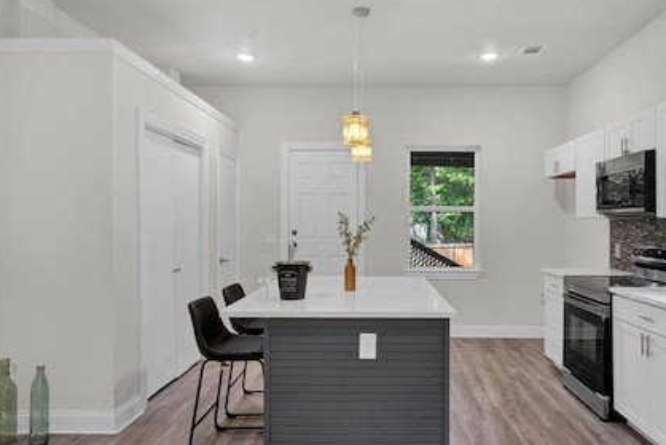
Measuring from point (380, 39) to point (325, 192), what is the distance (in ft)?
6.69

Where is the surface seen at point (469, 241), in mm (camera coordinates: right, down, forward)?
(1610, 223, 5729)

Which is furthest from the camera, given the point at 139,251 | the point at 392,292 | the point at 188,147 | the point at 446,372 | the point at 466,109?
the point at 466,109

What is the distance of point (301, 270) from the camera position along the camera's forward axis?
105 inches

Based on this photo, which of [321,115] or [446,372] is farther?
[321,115]

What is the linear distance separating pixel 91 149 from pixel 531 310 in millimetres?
4636

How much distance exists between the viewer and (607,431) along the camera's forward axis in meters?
3.02

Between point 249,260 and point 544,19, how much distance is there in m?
3.90

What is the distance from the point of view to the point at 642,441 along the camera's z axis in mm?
2871

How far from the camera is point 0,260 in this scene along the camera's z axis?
10.7ft

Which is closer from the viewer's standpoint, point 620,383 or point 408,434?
point 408,434

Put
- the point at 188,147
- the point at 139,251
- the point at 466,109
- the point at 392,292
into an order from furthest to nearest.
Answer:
the point at 466,109, the point at 188,147, the point at 139,251, the point at 392,292

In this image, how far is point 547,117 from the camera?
551 centimetres

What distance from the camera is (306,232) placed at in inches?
228

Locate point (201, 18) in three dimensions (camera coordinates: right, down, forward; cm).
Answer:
(-99, -156, 389)

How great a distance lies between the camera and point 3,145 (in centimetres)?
326

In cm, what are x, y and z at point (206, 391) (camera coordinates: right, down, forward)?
(-98, 132, 401)

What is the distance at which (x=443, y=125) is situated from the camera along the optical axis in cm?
562

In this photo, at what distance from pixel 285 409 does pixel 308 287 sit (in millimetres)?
923

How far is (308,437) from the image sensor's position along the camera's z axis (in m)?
2.47

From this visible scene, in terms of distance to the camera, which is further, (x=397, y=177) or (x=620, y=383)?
(x=397, y=177)

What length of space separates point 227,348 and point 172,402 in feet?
3.98

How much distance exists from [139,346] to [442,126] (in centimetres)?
384
